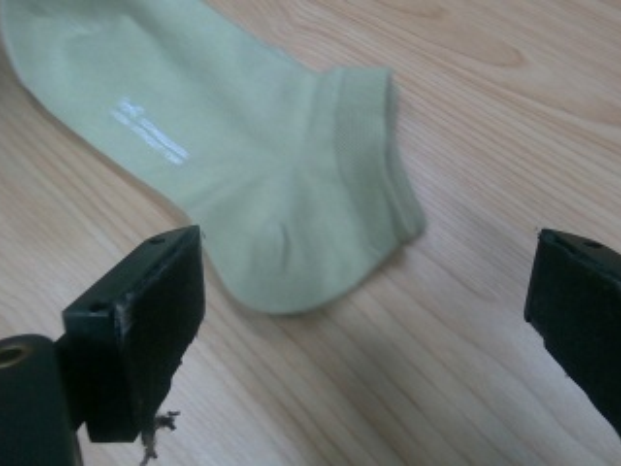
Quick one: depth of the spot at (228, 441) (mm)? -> 132 millimetres or so.
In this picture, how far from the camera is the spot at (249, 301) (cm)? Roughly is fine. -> The camera is 15 centimetres from the spot at (249, 301).
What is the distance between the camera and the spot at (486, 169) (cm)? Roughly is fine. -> Looks like 16 centimetres.
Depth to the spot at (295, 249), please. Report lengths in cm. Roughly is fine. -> Around 15 centimetres.
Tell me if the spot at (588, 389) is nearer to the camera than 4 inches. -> yep
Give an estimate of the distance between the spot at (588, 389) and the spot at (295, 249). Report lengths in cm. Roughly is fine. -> The distance is about 10 centimetres.
